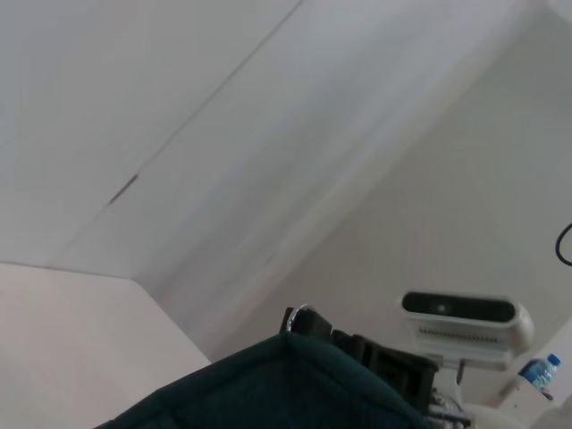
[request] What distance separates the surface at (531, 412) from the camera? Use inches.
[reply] 62.3 inches
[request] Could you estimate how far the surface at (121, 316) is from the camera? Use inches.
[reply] 26.6 inches
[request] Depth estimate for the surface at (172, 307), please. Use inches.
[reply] 41.0 inches
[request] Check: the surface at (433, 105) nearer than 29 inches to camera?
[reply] no
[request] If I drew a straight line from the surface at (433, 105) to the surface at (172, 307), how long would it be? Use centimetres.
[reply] 84.3 centimetres
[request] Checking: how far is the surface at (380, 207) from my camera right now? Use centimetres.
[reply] 165.5 centimetres
